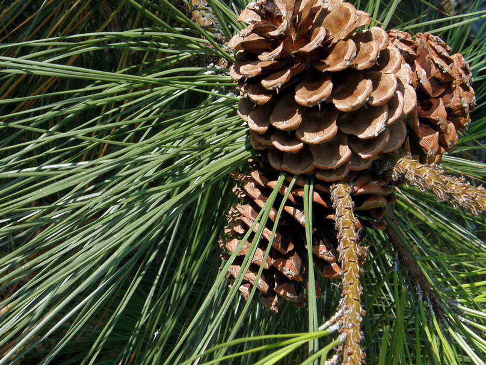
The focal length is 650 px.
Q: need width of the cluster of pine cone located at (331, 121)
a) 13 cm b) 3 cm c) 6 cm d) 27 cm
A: a
